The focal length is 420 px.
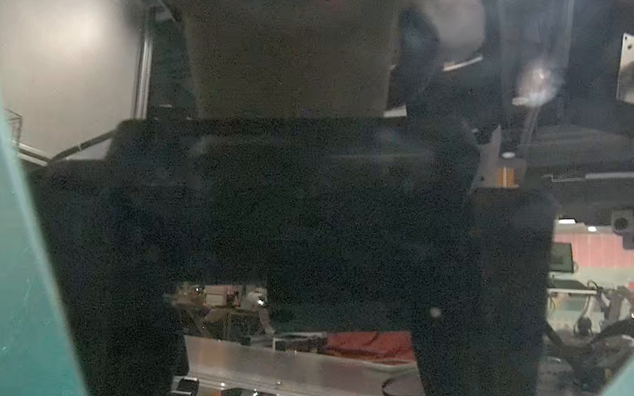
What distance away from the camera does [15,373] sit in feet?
0.521

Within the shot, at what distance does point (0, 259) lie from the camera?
168 millimetres

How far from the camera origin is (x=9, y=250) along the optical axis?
16.9 cm

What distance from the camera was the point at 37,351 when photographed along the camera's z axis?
0.162 meters

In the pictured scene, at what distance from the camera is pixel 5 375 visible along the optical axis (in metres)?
0.158

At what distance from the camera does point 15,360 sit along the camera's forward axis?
0.525 feet
